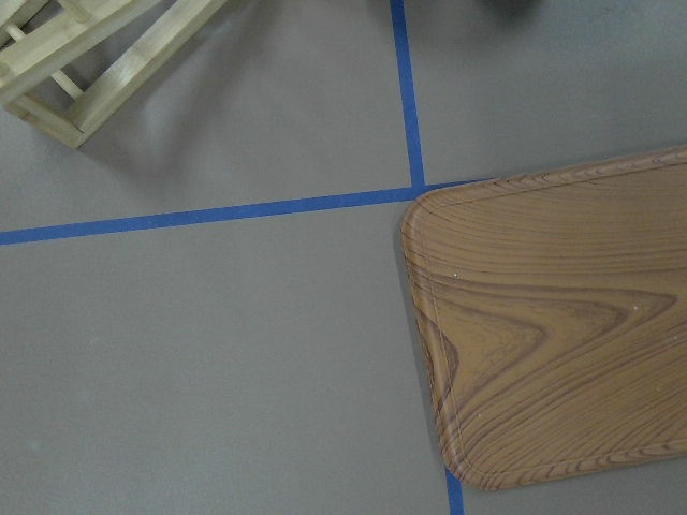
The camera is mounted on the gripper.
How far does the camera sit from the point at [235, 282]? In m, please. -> 0.374
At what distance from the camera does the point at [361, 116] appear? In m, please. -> 0.380
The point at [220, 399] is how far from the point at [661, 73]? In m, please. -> 0.412
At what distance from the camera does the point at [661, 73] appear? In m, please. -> 0.376
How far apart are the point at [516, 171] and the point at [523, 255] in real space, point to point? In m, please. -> 0.066
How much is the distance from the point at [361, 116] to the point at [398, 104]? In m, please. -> 0.030
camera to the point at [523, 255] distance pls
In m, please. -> 0.359
